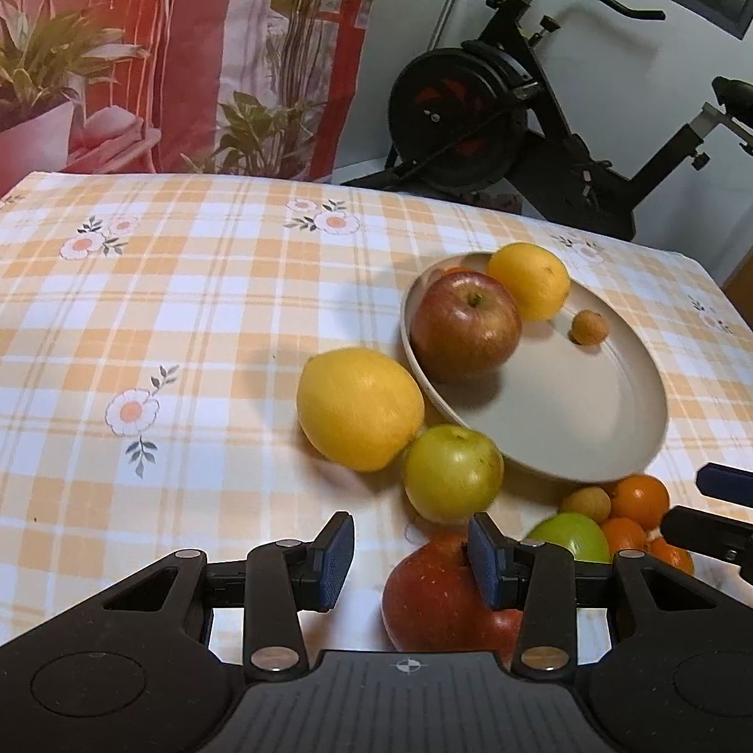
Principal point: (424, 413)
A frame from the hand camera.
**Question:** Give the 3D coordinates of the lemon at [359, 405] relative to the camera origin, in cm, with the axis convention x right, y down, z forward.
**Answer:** [-2.1, -0.4, 19.7]

